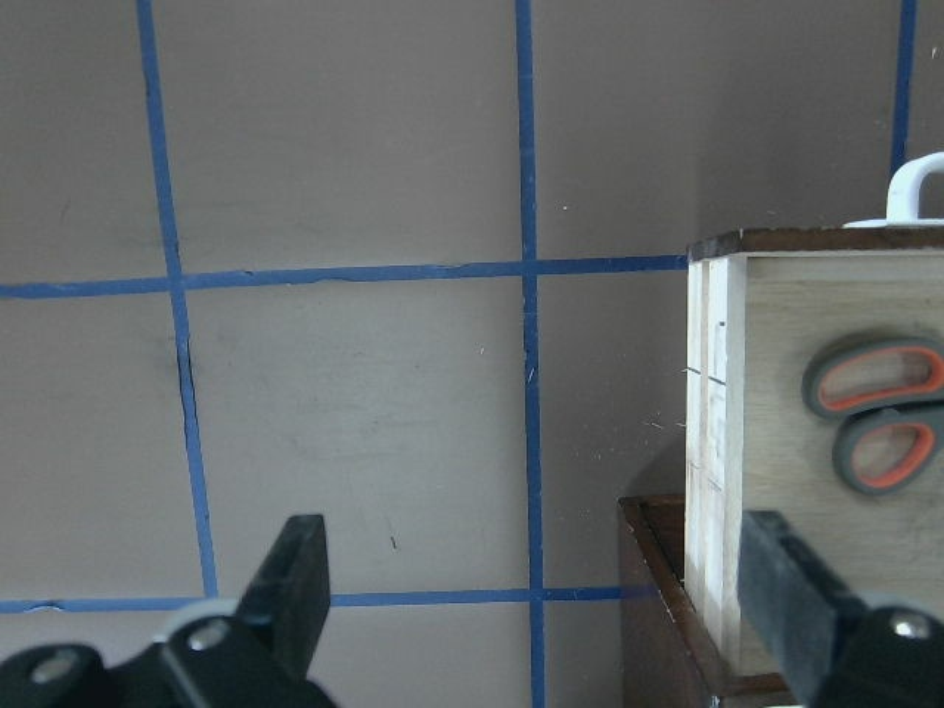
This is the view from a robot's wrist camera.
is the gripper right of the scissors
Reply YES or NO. NO
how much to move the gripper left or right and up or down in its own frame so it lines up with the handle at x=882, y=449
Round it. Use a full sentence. The sideways and vertical offset from the gripper's axis to the handle at x=882, y=449 is 19 centimetres to the right and 5 centimetres down.
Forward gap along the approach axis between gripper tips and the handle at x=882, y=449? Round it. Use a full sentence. Counting only the direction the gripper points, the handle at x=882, y=449 is ahead of the jaw tips by 19 centimetres.
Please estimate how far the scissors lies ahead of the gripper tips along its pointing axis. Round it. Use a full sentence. The scissors lie ahead of the gripper tips, along the gripper axis, by 19 centimetres.
